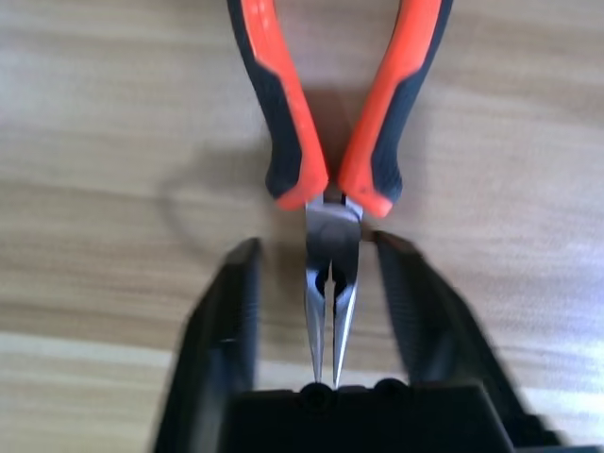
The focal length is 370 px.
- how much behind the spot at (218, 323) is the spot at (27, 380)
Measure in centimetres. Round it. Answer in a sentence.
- Behind the spot at (218, 323), at a greater camera distance, sits the spot at (27, 380), by 7 centimetres.
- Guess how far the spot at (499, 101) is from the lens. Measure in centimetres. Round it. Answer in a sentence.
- From the viewpoint of this photo, the spot at (499, 101) is 12 centimetres away.
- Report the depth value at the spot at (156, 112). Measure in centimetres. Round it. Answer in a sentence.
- Relative to the camera, the spot at (156, 112) sits at a depth of 12 centimetres.
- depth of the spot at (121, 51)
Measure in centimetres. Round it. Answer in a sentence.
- From where the picture was taken, the spot at (121, 51) is about 12 centimetres away.
